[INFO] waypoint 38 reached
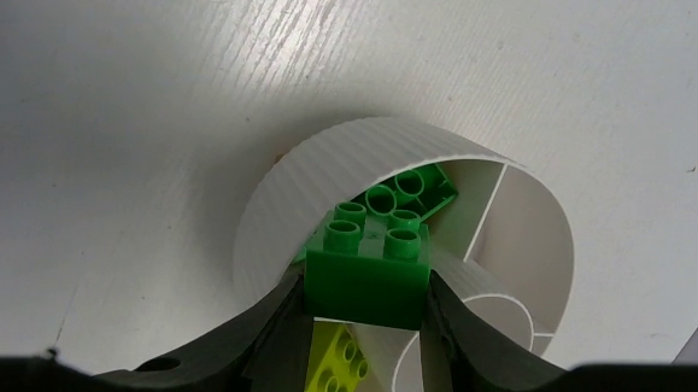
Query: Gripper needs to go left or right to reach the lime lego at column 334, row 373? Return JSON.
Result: {"result": "left"}
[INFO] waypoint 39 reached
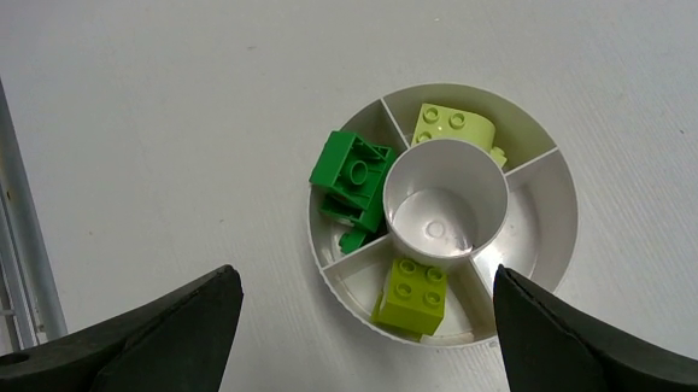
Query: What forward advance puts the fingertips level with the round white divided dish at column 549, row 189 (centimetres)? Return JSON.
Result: {"result_cm": 11.7}
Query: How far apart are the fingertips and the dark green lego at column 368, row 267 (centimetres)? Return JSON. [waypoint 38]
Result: {"result_cm": 3.0}
